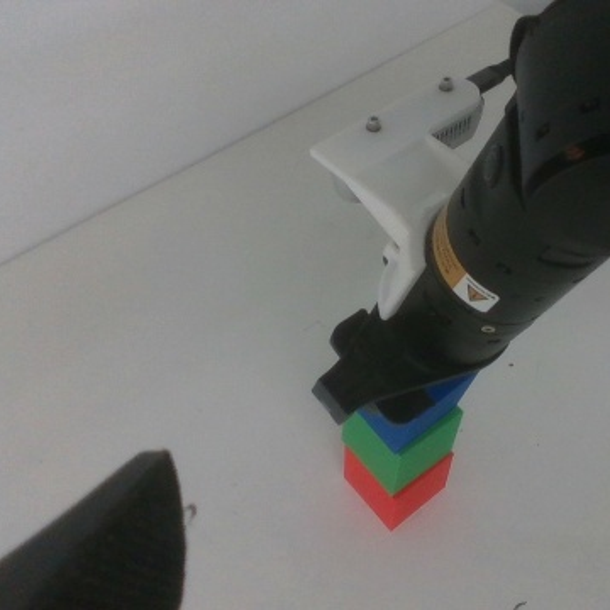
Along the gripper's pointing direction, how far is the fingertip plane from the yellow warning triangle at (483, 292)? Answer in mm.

149 millimeters

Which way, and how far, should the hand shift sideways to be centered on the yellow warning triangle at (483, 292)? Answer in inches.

Right 1.1 inches

